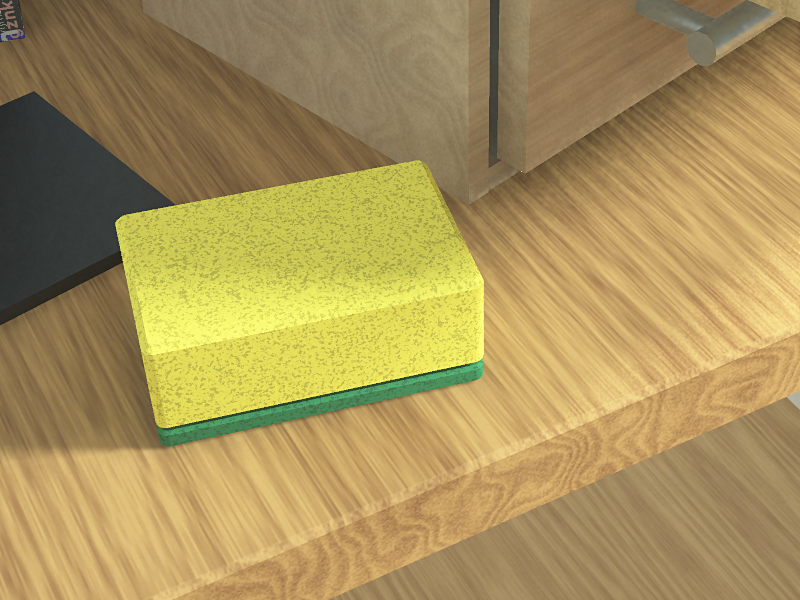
What is the distance between the camera and the point at (289,5), in cm? A rough figure will do.
Answer: 48 cm.
In this picture, how far from the camera is the point at (360,257), in cm? A rough figure will do.
Answer: 39 cm.
Estimate how far from the lens the point at (450,121) is. Answer in cm. A rough figure will do.
Answer: 45 cm.
